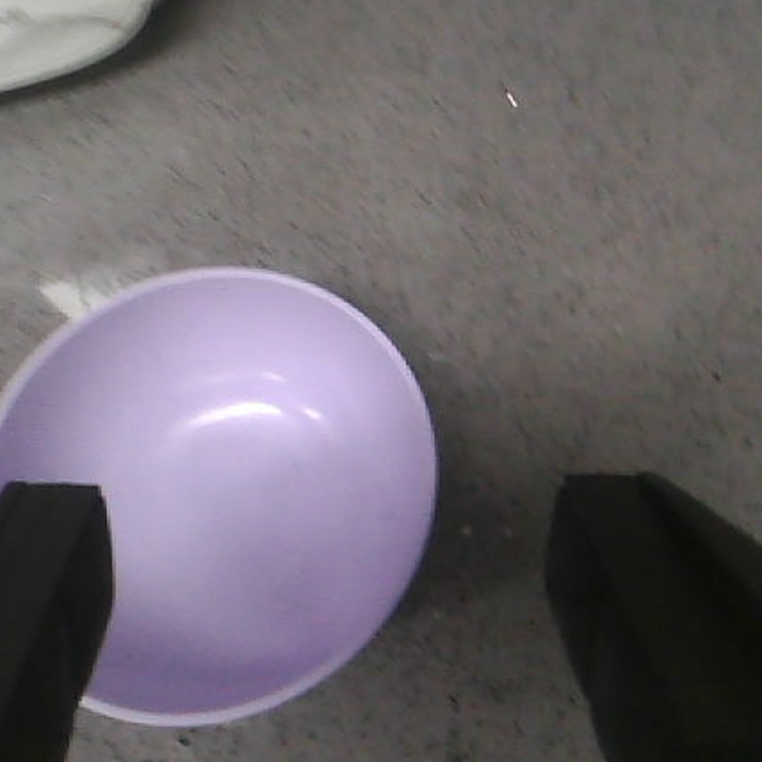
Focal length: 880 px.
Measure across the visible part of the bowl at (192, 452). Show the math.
Real span ≈ 12.7 cm
Opposite edges: (98, 309), (334, 669)
Apparent span = √((334 − 98)² + (669 − 309)²) = 430 px
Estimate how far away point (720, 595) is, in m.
0.089
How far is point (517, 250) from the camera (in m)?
0.338
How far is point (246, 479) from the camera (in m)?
0.288
